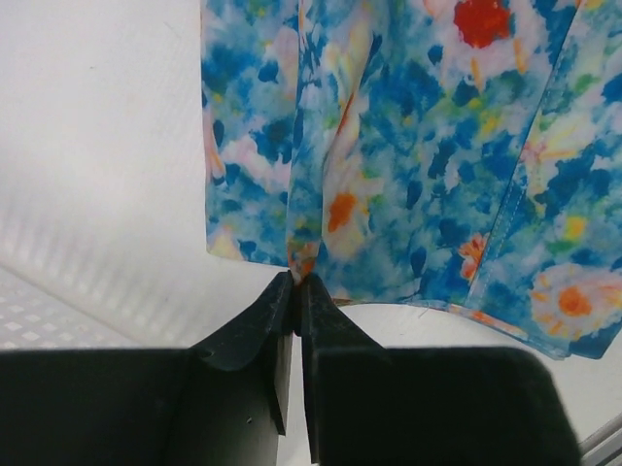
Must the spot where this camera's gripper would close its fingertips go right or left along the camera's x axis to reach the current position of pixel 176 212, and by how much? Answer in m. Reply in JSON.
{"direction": "left", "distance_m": 0.068}

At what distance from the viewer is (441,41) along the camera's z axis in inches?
5.85

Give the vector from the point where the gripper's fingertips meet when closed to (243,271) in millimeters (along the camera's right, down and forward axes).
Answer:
(-33, 2, 61)

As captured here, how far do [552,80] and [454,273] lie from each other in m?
0.091

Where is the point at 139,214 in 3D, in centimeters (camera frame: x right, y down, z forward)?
(-9.6, -1.3, 20.8)

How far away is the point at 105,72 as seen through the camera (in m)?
0.182

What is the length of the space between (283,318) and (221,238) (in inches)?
4.55

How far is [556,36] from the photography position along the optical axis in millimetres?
146

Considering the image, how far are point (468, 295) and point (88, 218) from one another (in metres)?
0.209

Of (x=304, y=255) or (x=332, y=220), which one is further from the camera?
(x=332, y=220)

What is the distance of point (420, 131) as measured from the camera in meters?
0.160

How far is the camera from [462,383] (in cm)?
3.2

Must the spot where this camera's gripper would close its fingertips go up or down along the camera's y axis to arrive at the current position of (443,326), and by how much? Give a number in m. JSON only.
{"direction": "down", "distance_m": 0.031}

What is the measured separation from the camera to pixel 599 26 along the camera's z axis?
0.471 feet

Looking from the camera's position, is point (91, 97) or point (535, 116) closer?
point (535, 116)

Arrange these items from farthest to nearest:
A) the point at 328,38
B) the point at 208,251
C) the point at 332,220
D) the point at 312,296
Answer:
the point at 208,251 → the point at 332,220 → the point at 328,38 → the point at 312,296

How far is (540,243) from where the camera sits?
17.5 cm

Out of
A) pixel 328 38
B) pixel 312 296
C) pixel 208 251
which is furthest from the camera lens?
pixel 208 251

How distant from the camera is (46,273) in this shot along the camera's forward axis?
0.234 meters

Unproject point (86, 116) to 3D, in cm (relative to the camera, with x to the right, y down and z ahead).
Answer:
(-11.6, -6.2, 19.2)

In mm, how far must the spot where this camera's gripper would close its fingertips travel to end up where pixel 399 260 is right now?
59

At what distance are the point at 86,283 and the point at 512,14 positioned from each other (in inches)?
10.24

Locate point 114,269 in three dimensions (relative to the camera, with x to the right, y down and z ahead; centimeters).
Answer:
(-11.8, 1.8, 22.4)

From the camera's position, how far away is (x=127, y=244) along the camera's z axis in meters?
0.217

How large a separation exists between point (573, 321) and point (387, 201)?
11.1cm

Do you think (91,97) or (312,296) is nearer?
(312,296)

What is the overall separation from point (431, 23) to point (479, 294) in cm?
12.2
